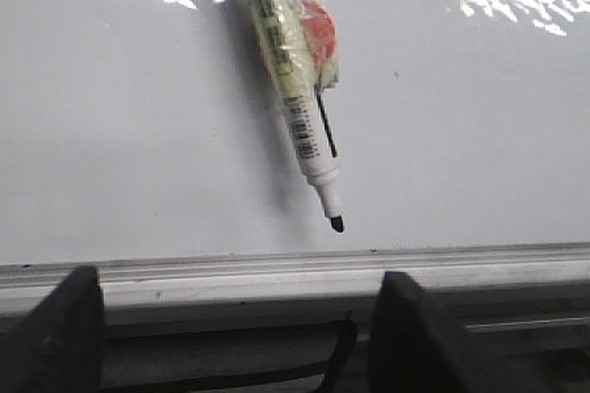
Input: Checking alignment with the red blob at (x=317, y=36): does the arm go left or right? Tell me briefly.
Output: Right!
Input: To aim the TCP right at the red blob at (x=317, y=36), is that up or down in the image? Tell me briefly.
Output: Up, in the camera frame.
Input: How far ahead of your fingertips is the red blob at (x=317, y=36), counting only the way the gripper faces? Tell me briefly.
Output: Something like 131 millimeters.
